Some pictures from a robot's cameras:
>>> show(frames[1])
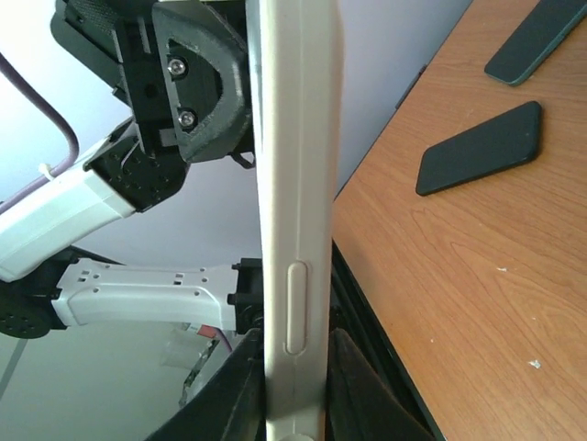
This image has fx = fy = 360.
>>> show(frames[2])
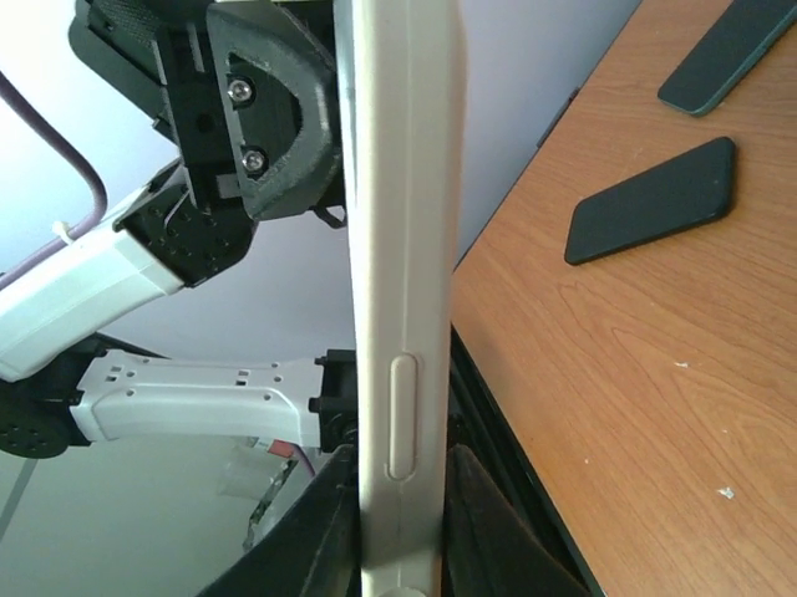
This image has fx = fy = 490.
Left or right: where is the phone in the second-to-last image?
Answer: right
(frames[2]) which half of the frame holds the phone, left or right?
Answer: right
